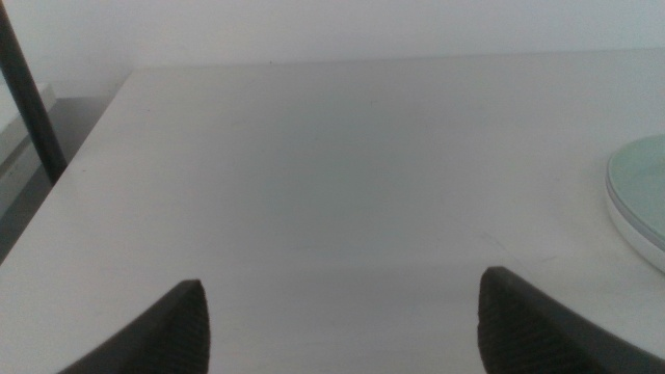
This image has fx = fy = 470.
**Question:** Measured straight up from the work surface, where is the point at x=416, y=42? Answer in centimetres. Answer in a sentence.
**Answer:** Its height is 2.1 centimetres.

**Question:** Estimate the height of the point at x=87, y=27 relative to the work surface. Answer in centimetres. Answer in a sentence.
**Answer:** It's 5.6 centimetres up.

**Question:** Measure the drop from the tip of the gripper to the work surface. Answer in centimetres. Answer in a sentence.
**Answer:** The drop is 13.2 centimetres.

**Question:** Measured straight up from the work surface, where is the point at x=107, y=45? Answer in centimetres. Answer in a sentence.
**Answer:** Its height is 3.3 centimetres.

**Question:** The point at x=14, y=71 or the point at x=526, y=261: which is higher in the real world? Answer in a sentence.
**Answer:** It's the point at x=14, y=71.

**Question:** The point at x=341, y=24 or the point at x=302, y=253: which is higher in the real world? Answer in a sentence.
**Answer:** The point at x=341, y=24 is higher.

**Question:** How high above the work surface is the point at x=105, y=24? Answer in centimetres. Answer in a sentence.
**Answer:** It's 5.8 centimetres up.

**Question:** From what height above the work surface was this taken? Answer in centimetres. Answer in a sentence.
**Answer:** The camera is at 22.5 centimetres.

